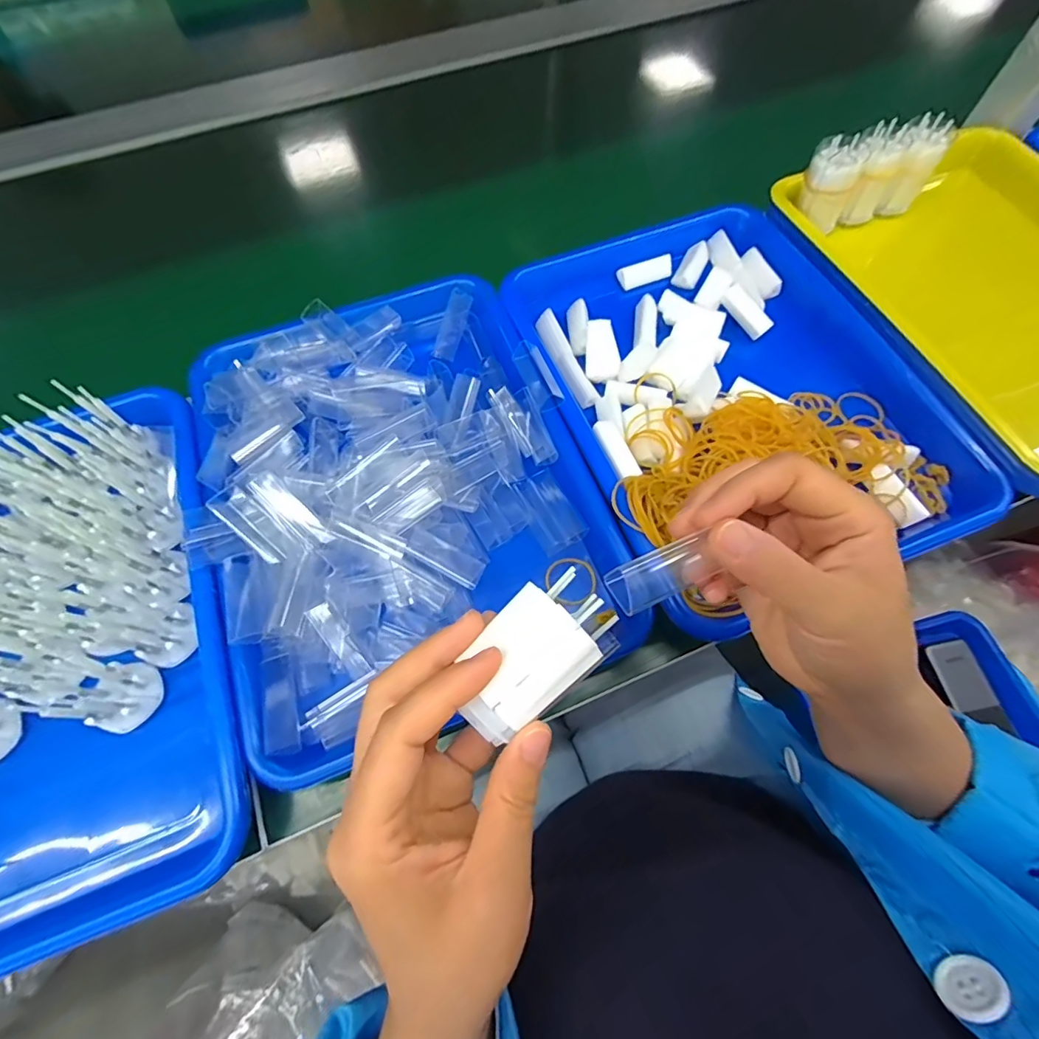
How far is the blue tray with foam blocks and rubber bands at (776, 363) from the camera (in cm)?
37.4
